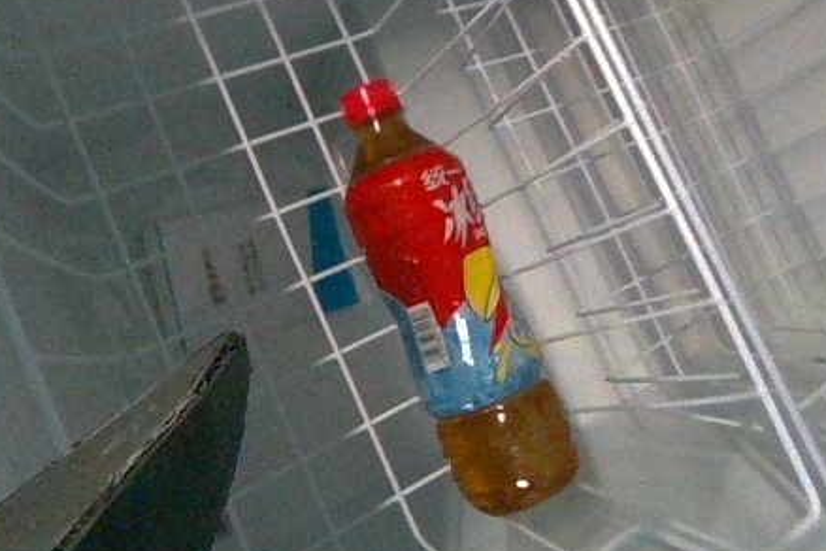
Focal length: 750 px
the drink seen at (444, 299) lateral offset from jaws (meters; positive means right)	-0.031
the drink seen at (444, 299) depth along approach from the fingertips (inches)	8.6
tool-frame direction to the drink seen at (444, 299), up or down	down
